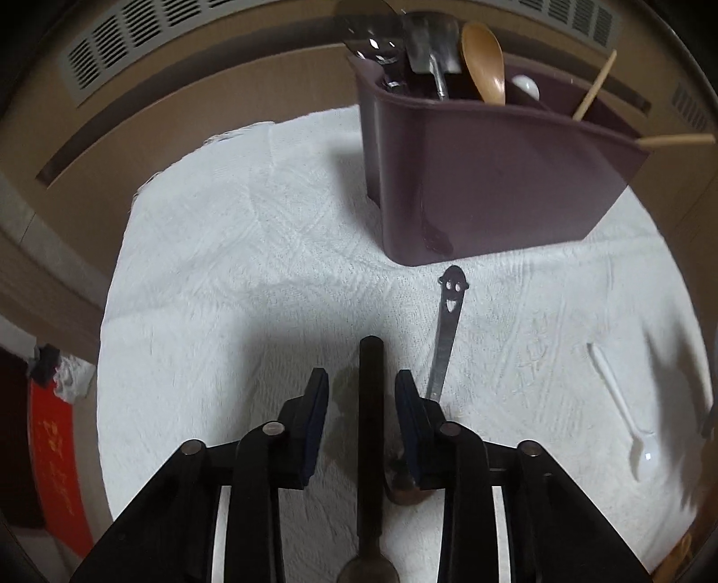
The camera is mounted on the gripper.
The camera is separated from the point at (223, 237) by 7 inches.
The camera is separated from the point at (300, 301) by 6 inches.
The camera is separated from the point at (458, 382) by 5 inches.
